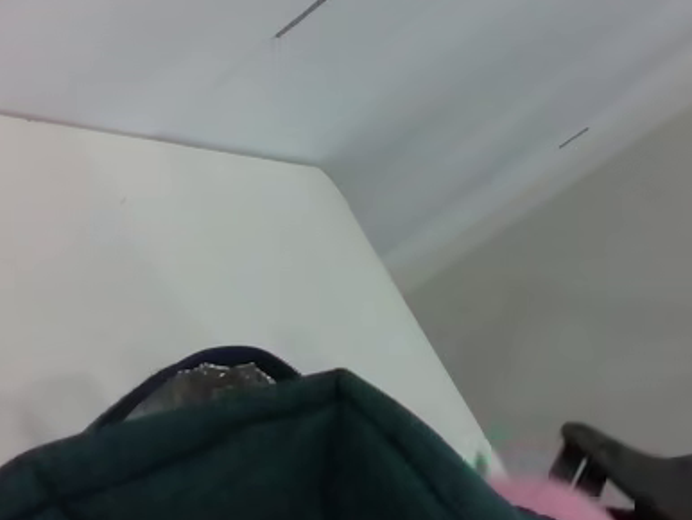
Straight-line distance, pixel (642, 325) to pixel (104, 386) (inches)?

43in

So how much further back is pixel (454, 124) than pixel (104, 386), then (inches)?

19in

Camera distance of pixel (646, 400) (inches)?

58in

Looking at this photo, what's the depth of pixel (642, 325) (inches)?

57in

Say whether pixel (397, 22) is located less than 10in from the camera that shot this. Return a boolean.

false

